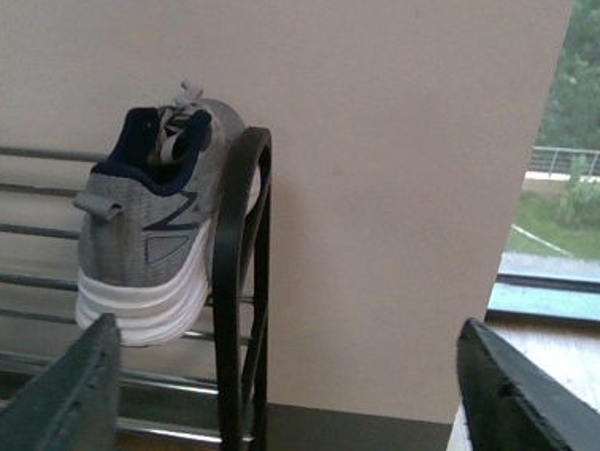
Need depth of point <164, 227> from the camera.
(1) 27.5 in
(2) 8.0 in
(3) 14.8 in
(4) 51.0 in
3

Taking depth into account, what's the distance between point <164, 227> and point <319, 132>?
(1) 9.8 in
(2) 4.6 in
1

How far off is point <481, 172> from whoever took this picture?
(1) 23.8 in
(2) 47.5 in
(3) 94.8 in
1

